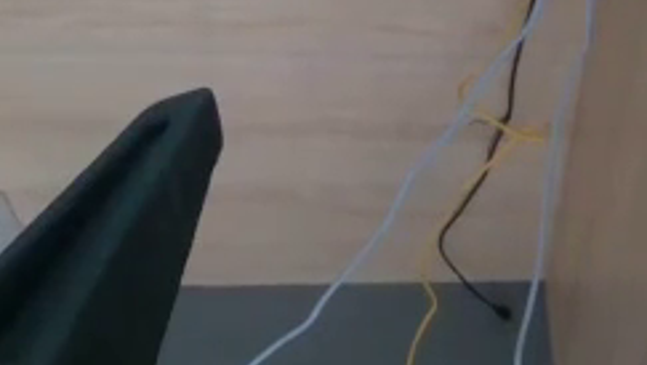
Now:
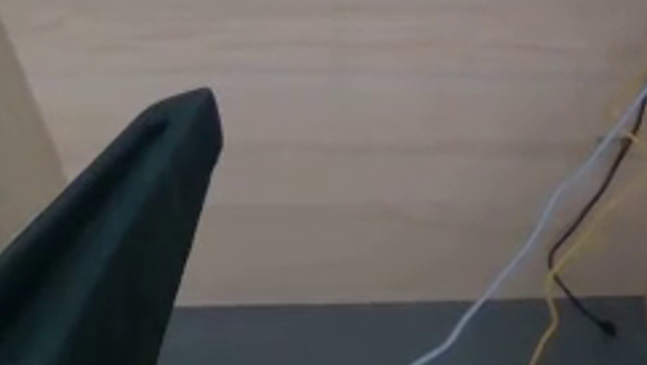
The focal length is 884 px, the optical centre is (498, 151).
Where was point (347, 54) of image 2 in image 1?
[203, 31]
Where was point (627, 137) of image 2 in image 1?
[486, 121]
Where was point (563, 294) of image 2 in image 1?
[454, 278]
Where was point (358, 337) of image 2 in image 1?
[249, 316]
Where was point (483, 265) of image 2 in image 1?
[373, 247]
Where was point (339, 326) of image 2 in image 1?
[232, 306]
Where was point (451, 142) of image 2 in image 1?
[321, 121]
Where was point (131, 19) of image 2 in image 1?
out of view
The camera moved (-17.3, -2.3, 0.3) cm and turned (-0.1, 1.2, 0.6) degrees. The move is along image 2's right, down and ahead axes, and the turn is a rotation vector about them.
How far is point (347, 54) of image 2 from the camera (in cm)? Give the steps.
Match in image 1: (203, 31)
Lens distortion: small
With the camera's turn undone = (203, 31) rotated by (0.1, -1.2, -0.6) degrees = (181, 32)
Shift in x = 181 - 347 = -166 px
Pixels from centre = 181 - 498 = -317 px
Depth = (focal length · move right - pixels from centre · move ahead) / shift = (884 · (-17.3) - (-317) · 0.3) / (-166) = (-15293.2 - (-95.1)) / (-166) = -15198.1 / (-166) = 91.6 cm
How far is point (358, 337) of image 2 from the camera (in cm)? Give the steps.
Match in image 1: (249, 316)
Lens distortion: small
With the camera's turn undone = (249, 316) rotated by (0.1, -1.2, -0.6) degrees = (231, 318)
Shift in x = 231 - 358 = -127 px
Pixels from centre = 231 - 498 = -267 px
Depth = (focal length · move right - pixels from centre · move ahead) / shift = (884 · (-17.3) - (-267) · 0.3) / (-127) = (-15293.2 - (-80.1)) / (-127) = -15213.1 / (-127) = 119.8 cm
